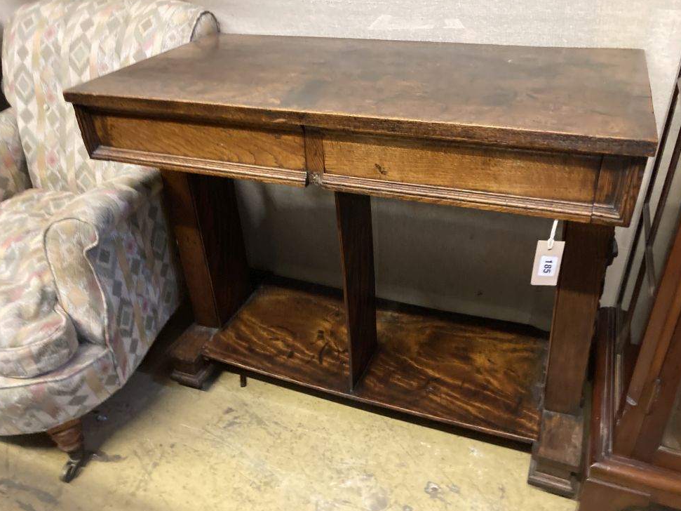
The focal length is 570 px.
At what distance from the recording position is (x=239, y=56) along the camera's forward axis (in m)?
1.14

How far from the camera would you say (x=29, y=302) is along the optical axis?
3.68 ft

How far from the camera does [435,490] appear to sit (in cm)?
117

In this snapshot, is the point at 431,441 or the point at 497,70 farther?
the point at 431,441

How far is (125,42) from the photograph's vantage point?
1342mm

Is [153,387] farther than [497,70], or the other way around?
[153,387]

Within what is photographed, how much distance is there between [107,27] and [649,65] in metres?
1.19

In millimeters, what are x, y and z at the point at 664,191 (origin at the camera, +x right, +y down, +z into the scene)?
(598, -117, 1054)

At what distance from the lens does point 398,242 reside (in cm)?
146

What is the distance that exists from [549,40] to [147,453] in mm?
1217

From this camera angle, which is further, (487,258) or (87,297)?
(487,258)

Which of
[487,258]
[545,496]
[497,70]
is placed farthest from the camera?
[487,258]

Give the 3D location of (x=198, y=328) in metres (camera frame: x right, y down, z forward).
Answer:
(-0.36, 0.19, 1.47)

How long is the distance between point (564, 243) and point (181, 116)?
0.66m

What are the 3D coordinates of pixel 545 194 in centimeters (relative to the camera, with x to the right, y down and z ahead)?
(28, -8, 79)

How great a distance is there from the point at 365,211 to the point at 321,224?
383 mm

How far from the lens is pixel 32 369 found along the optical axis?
108 centimetres

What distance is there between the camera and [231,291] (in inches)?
57.9

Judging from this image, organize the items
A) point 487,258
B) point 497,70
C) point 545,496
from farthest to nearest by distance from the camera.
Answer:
point 487,258 → point 545,496 → point 497,70

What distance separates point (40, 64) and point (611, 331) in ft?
4.97

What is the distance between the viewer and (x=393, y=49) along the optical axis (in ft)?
3.67

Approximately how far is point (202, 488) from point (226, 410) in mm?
206

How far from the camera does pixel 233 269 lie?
1462mm
